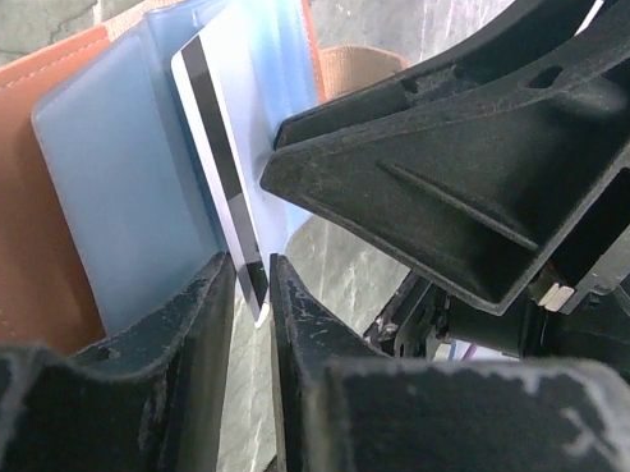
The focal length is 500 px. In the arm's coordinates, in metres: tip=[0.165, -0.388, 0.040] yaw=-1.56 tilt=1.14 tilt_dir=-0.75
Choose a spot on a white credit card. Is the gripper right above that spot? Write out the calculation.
White credit card: pixel (214, 74)
Where the gripper would land: (194, 254)
Error right in the picture ~ -0.010 m (as if seen from straight overhead; perspective puts the point's pixel right of the landing spot)
Error up in the picture ~ 0.056 m
Picture right, in the arm's axes = (cos(yaw), sin(yaw)) = (cos(-1.56), sin(-1.56)) = (0.011, -1.000)
Picture up, in the arm's axes = (-sin(yaw), cos(yaw)) = (1.000, 0.011)
Move = error right * picture right + error up * picture up = -0.010 * (0.011, -1.000) + 0.056 * (1.000, 0.011) = (0.056, 0.011) m
Goal = tip + move = (0.165, -0.388) + (0.056, 0.011) = (0.221, -0.377) m
Distance to move = sqrt(0.056**2 + 0.011**2) = 0.057 m
Lined up (within 0.02 m)? 0.057 >= 0.02, so no
